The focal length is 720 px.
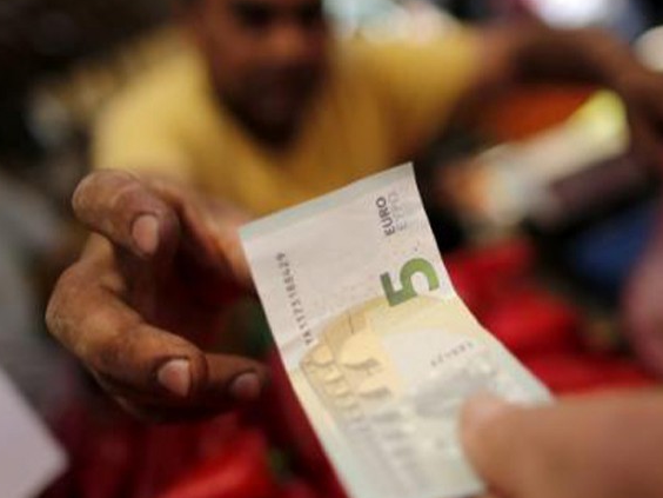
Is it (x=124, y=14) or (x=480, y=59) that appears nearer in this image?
(x=480, y=59)

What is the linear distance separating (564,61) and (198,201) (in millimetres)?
884

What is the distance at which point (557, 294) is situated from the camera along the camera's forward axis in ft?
3.99

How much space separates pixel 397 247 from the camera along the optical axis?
342 mm

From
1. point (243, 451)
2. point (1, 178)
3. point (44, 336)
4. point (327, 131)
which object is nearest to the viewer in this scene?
point (243, 451)

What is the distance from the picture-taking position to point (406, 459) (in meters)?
0.31

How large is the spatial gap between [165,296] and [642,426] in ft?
0.79

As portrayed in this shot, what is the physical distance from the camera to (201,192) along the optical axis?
0.48m

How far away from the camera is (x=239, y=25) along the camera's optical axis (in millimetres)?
1005

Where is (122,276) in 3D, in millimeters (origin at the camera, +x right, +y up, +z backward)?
(-107, -14, -368)

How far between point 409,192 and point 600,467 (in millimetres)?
145

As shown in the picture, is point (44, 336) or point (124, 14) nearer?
point (44, 336)

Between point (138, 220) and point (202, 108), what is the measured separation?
68cm

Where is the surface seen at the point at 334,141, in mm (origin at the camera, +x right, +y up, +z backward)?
(4, 155, -1039)

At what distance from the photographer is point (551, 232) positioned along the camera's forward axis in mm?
1435

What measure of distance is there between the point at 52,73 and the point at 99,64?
57cm

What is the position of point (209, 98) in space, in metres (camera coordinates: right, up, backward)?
(-0.18, 0.22, -1.04)

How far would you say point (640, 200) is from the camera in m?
1.41

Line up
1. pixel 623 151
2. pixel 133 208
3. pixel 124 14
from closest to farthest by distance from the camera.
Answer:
pixel 133 208 < pixel 623 151 < pixel 124 14

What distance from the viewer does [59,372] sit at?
656 millimetres

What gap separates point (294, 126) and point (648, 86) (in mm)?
479

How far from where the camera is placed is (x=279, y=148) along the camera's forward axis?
3.44 feet

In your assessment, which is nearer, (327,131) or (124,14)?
(327,131)
